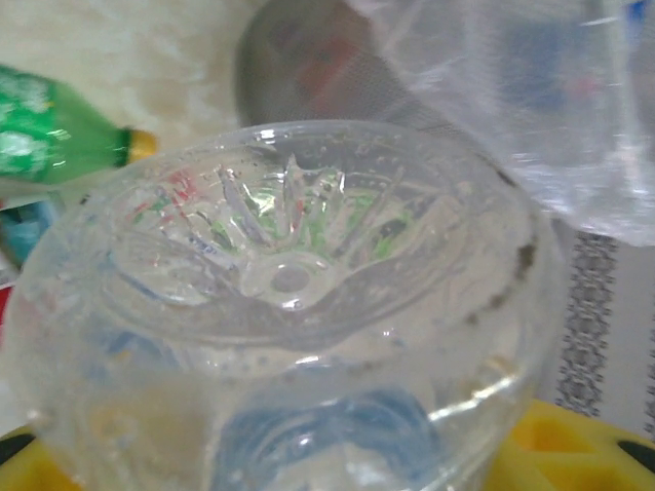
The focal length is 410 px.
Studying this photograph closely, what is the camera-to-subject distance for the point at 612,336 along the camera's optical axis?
0.722 metres

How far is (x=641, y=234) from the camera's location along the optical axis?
20.8 centimetres

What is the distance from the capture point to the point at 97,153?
243 mm

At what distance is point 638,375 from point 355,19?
2.508ft

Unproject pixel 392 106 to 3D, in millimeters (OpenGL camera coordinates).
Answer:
(37, 80, -232)

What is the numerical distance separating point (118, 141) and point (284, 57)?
12.7 centimetres

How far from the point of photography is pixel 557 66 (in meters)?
0.155

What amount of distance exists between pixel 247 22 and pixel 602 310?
763 mm

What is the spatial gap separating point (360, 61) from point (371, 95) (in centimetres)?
1.9

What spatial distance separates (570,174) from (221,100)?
0.275 metres

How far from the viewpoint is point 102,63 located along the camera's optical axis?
0.284 meters

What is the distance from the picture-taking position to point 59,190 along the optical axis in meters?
0.267

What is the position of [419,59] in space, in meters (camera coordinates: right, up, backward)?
(0.043, 0.086, -0.187)

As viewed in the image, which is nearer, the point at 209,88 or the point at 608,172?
the point at 608,172

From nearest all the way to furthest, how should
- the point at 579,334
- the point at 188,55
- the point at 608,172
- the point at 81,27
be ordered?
1. the point at 608,172
2. the point at 81,27
3. the point at 188,55
4. the point at 579,334

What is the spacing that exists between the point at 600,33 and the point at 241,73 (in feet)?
0.888

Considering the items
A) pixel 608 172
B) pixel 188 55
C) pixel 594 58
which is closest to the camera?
pixel 594 58

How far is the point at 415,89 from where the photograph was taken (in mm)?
198

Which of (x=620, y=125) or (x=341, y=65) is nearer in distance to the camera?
(x=620, y=125)

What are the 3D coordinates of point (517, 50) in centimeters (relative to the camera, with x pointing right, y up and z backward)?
(7.5, 7.7, -16.0)

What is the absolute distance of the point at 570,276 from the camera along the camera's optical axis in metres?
0.797

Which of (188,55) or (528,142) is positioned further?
(188,55)

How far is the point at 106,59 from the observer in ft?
0.938
